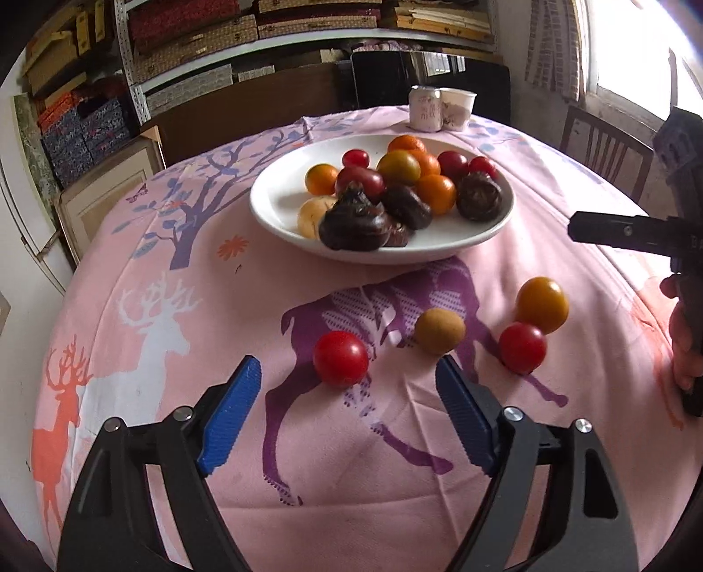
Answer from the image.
In this image, the depth of the black glossy panel @ (395, 74) is roughly 78.5 in.
Relative to the camera, the dark brown panel @ (246, 105) sits at a depth of 34.0 in.
In this image, the depth of the pink tablecloth @ (184, 334) is roughly 6.8 in.
Of point (366, 159) and point (554, 299), the camera is farther from point (366, 159).
Point (267, 171) appears at a camera distance of 10.2 in.
